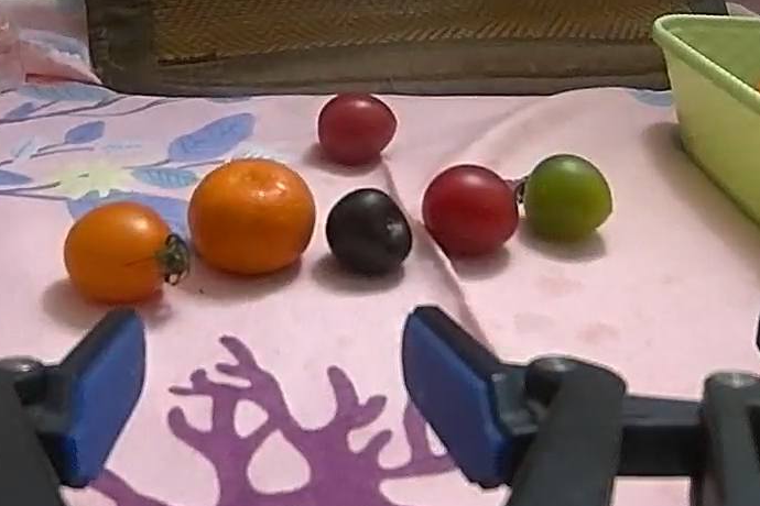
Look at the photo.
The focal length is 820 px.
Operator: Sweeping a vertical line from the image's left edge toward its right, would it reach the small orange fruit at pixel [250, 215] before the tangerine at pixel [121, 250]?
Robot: no
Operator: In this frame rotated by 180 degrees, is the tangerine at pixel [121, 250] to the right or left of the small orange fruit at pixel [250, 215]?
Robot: right
